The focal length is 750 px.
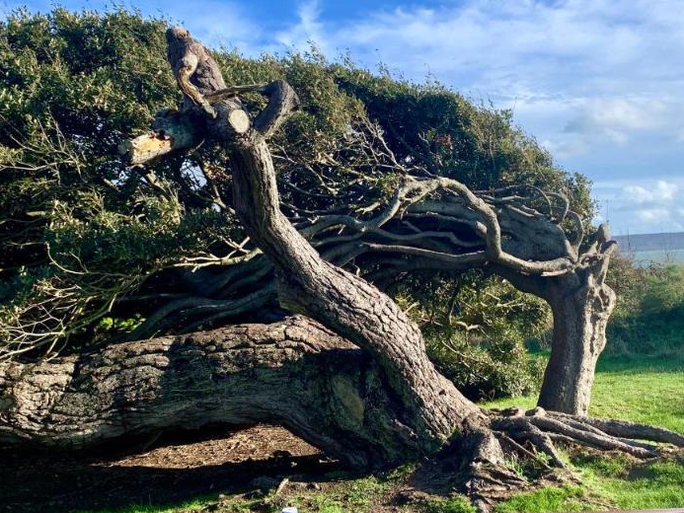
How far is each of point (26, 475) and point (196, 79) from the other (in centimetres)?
696

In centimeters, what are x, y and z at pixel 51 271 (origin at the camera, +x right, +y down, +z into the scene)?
(-300, 14, 824)

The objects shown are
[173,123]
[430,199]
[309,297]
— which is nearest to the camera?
[173,123]

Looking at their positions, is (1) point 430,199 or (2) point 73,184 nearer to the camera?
(2) point 73,184

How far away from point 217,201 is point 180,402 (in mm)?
2845

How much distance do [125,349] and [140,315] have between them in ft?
5.12

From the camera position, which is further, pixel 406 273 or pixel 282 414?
pixel 406 273

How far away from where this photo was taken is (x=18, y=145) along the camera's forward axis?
9.28 metres

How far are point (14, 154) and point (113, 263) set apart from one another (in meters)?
1.70

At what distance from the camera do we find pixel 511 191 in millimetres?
13414

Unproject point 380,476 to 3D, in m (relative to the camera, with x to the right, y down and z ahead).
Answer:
(0.43, 2.35, 8.33)

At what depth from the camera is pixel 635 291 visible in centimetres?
2191

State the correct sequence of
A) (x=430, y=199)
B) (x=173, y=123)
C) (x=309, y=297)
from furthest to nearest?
(x=430, y=199) → (x=309, y=297) → (x=173, y=123)

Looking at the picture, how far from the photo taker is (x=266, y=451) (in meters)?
11.3

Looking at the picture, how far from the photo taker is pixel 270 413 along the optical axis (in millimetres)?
9193

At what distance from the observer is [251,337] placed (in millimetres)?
9170

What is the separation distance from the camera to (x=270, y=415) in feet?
30.2

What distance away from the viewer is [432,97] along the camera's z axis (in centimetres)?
1323

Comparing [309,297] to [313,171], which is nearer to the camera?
[309,297]

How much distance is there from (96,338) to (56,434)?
167cm

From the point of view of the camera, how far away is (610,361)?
20.0m

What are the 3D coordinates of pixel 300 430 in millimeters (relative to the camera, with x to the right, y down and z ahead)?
(-468, 2040, 9200)

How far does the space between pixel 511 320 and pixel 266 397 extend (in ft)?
24.1
